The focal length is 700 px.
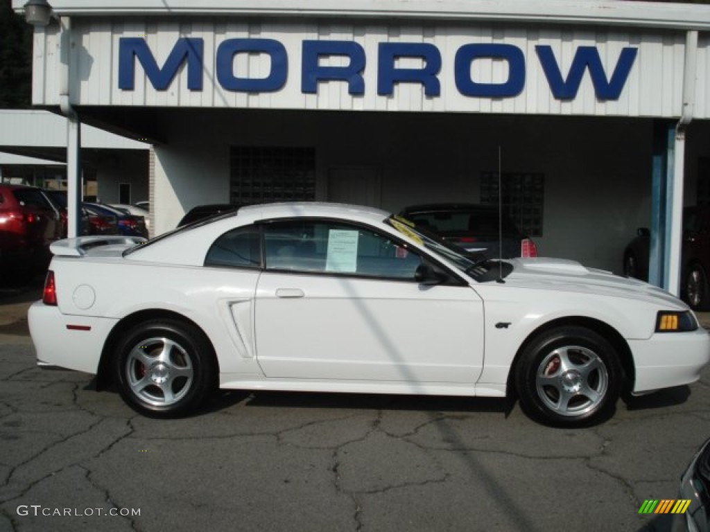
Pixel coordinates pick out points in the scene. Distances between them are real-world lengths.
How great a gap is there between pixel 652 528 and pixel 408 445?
166 cm

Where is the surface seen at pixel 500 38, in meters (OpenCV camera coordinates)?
(1.79, -2.81, 8.66)

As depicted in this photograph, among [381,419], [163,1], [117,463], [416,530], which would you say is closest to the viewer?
[416,530]

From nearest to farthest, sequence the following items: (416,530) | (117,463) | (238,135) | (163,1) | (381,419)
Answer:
(416,530), (117,463), (381,419), (163,1), (238,135)

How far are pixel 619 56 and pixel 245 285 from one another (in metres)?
6.09

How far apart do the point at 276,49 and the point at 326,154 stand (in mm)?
4738

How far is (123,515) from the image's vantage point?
3639 mm

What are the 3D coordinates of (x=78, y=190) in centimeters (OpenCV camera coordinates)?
(-352, -96, 893)

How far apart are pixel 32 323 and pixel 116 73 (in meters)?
4.48

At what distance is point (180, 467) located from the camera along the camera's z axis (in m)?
4.24

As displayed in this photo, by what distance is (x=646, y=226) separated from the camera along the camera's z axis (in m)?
13.2

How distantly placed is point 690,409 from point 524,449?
176cm

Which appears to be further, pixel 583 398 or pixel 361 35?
pixel 361 35

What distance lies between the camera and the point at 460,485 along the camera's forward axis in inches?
158

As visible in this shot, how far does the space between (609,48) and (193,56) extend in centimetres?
512

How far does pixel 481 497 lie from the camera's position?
12.7 ft

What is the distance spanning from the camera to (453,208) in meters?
9.00

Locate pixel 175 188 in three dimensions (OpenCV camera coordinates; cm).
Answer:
(-341, -146, 1328)

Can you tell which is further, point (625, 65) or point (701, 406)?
point (625, 65)

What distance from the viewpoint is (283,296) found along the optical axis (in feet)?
16.1

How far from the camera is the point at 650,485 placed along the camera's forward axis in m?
4.02

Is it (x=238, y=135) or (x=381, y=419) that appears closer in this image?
(x=381, y=419)

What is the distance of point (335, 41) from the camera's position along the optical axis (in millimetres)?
8539
